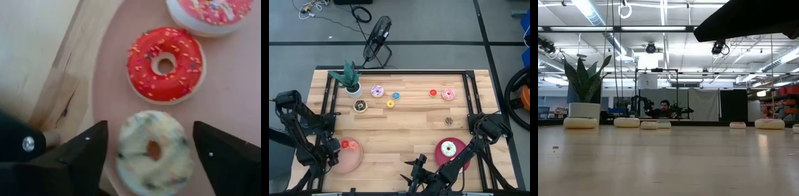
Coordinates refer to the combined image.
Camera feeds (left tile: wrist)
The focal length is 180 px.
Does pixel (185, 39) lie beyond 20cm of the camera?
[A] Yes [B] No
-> B
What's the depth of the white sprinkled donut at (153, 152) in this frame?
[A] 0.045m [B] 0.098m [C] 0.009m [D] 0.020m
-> B
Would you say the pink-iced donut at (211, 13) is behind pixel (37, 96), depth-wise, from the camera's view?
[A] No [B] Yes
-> A
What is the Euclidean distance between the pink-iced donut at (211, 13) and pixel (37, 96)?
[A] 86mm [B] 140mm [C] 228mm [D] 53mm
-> B
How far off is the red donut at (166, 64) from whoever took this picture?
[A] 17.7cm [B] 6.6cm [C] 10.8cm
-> C
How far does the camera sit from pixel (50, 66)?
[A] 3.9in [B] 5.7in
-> B
